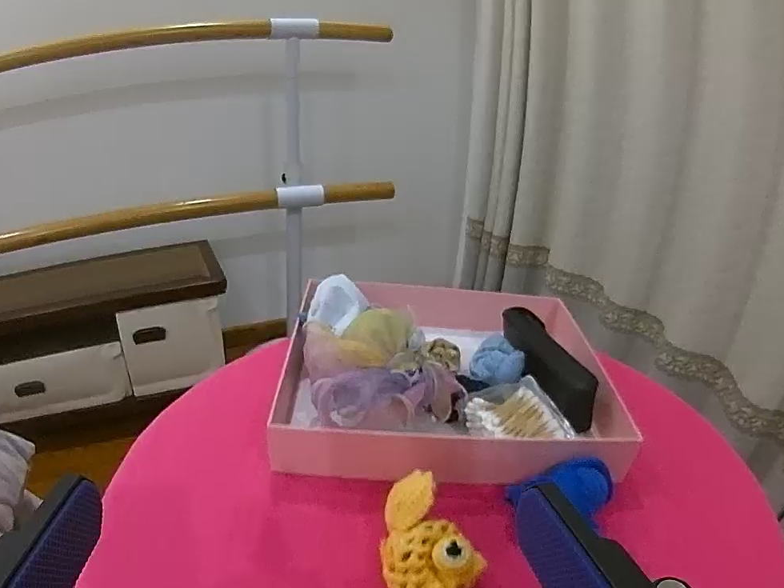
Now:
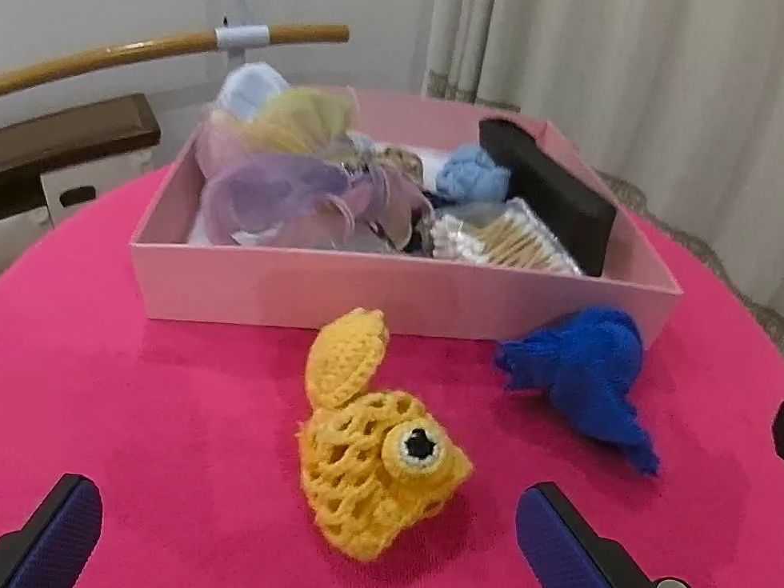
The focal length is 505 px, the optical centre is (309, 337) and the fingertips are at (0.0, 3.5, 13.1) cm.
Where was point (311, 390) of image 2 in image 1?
[388, 521]
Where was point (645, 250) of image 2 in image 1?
[620, 408]
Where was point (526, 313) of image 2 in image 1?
[527, 466]
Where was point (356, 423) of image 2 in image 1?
[417, 539]
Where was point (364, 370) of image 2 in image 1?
[422, 508]
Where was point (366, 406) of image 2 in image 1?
[423, 529]
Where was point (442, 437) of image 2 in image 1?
[467, 545]
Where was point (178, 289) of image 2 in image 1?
[297, 455]
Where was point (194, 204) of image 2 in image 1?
[294, 385]
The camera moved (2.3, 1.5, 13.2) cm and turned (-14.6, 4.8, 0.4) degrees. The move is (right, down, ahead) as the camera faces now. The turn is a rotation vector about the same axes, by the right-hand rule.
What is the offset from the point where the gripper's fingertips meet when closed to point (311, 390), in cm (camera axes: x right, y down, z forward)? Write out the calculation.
Match in image 1: (388, 521)
Lens distortion: too large to triangulate
Depth ≈ 21.9 cm
Right of the camera = (x - centre x) · depth / focal length = (311 - 309) · 21.9 / 505 = 0.1 cm
Down from the camera = (y - centre y) · depth / focal length = (390 - 337) · 21.9 / 505 = 2.3 cm
From the fingertips = (right, down, depth) - fingertips = (0.1, 2.3, 21.9) - (0.0, 3.5, 13.1) = (0.1, -1.2, 8.8) cm
Between the fingers? no
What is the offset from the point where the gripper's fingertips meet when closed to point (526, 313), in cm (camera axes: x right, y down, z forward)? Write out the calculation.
Match in image 1: (527, 466)
Lens distortion: too large to triangulate
Depth ≈ 25.5 cm
Right of the camera ≈ 11.7 cm
Down from the camera ≈ -1.3 cm
From the fingertips = (right, down, depth) - fingertips = (11.7, -1.3, 25.5) - (0.0, 3.5, 13.1) = (11.7, -4.8, 12.4) cm
Between the fingers? no
